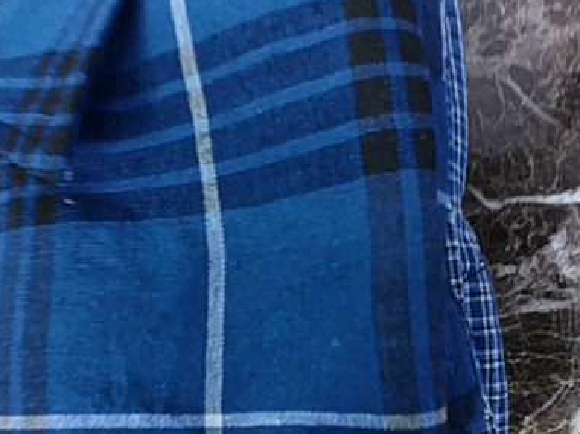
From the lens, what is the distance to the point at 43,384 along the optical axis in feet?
0.318

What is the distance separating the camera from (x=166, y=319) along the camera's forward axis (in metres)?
0.100

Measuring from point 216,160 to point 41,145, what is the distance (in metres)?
0.046

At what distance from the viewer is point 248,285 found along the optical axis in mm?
98

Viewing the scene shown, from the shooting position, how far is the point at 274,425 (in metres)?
0.089

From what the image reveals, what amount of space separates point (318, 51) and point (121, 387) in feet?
0.252

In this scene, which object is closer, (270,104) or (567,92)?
(270,104)

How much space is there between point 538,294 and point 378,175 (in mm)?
119

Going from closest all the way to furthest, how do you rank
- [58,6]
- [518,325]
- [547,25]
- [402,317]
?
[402,317], [58,6], [518,325], [547,25]

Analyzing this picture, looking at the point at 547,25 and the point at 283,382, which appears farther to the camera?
the point at 547,25

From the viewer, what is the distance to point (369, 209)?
92 mm

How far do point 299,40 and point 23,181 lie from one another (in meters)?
0.073

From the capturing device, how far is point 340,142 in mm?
96

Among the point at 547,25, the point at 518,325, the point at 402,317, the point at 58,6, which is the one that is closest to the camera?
the point at 402,317

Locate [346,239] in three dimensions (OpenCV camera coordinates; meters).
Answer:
(0.010, 0.004, 0.093)

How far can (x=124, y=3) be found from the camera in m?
0.118

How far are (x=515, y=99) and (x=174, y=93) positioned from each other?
5.78 inches

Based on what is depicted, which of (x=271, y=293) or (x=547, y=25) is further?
(x=547, y=25)

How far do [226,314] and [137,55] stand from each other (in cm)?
6.4

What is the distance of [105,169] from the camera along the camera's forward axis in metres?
0.113

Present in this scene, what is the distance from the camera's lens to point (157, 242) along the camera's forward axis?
0.348 feet

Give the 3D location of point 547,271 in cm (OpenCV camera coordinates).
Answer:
(9.6, 1.9, 17.8)

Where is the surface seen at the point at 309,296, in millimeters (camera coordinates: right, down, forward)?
(4, 14, 93)
